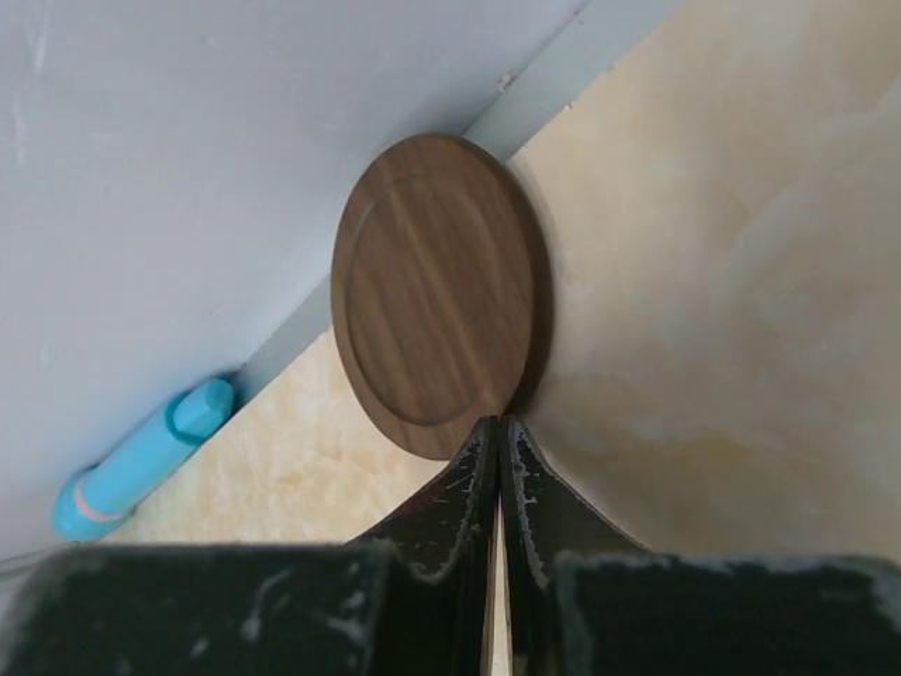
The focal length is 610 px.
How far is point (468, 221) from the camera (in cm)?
15.3
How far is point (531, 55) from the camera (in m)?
0.164
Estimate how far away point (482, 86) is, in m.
0.172
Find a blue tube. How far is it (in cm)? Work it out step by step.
Position in the image: (104, 492)
Edges: (128, 438), (162, 482)
Span in pixels = √((162 - 128)² + (482 - 438)²) = 56 px
Physical span ≈ 3.2 cm
Depth = focal length · physical span / span in pixels = 610 · 3.2 / 56 = 34.9 cm
